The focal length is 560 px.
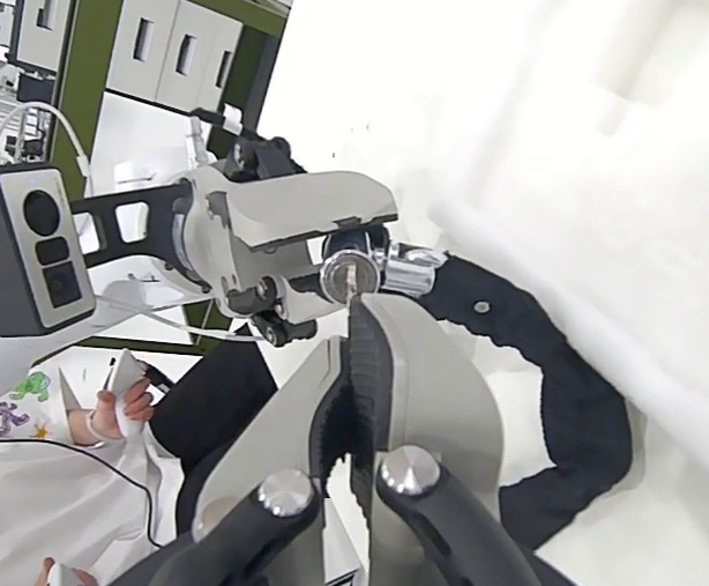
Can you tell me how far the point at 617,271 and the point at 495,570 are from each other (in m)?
0.166

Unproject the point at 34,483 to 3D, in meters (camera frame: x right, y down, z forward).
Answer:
(-0.477, 0.281, 0.790)

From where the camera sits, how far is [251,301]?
0.263m

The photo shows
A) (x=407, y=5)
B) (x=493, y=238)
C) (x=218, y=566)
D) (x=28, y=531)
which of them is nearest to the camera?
(x=218, y=566)

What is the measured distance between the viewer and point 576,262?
0.734ft

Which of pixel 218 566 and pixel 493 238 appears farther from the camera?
pixel 493 238

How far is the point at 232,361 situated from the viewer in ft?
2.652

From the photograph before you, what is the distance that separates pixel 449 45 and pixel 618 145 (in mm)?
180

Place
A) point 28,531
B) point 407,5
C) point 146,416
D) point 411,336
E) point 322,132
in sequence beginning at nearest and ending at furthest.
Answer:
point 411,336, point 407,5, point 322,132, point 28,531, point 146,416

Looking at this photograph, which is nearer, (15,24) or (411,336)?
(411,336)

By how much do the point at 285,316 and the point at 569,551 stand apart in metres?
0.178

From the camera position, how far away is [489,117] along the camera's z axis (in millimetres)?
276

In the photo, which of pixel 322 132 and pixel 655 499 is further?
pixel 322 132

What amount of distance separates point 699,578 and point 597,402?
7.9cm

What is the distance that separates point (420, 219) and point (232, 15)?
632mm

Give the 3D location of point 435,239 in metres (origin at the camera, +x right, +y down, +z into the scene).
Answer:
(0.049, -0.033, 0.355)

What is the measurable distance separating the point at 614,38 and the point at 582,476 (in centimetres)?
18.3

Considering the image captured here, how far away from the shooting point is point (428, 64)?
37.7 cm

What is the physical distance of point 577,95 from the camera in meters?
0.236

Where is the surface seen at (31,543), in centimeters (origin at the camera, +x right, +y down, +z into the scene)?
(-45.5, 34.9, 73.8)

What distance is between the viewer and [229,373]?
2.655 ft

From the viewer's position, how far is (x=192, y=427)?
83.9 cm

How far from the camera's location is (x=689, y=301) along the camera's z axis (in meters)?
0.183
